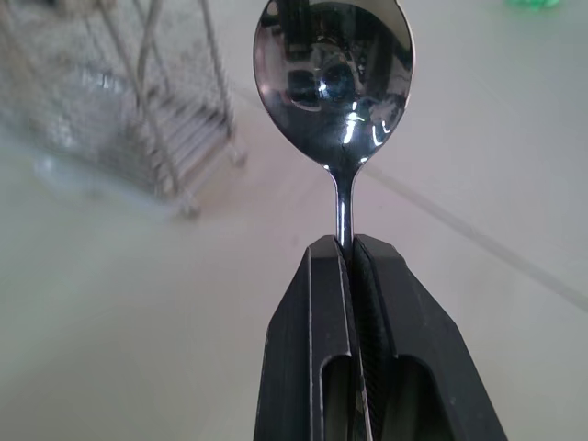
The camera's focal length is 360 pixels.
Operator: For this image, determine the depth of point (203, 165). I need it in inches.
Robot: Roughly 9.9 inches from the viewpoint.
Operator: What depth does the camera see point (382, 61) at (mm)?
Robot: I'd estimate 104 millimeters.
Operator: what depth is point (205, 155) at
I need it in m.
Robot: It's about 0.253 meters away.
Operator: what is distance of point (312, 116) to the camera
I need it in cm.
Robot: Roughly 11.1 centimeters.
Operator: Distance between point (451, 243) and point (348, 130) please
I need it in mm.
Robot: 132 millimeters
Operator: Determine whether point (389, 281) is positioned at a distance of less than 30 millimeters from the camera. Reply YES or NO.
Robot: NO
